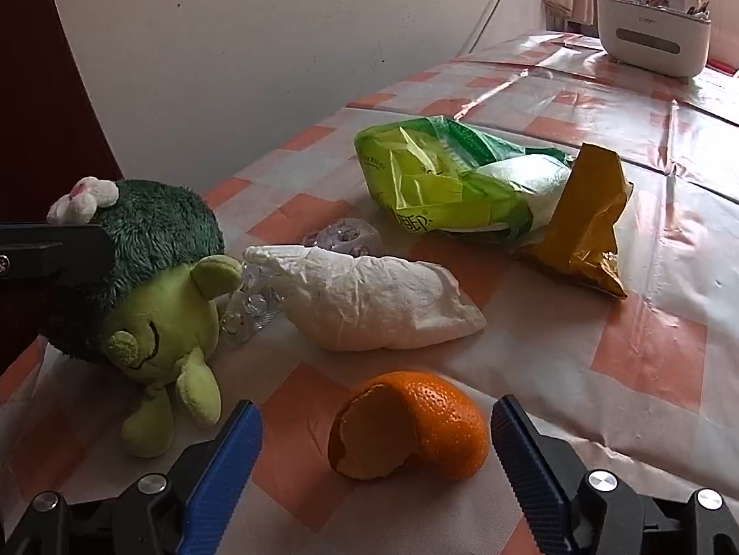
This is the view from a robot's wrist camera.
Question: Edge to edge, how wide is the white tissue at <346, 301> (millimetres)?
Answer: 39 millimetres

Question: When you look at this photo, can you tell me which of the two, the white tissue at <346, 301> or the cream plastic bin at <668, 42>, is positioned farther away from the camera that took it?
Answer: The more distant is the cream plastic bin.

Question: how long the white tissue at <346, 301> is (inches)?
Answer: Probably 3.4 inches.

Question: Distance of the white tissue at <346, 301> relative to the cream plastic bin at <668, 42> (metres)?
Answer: 0.660 metres or so.

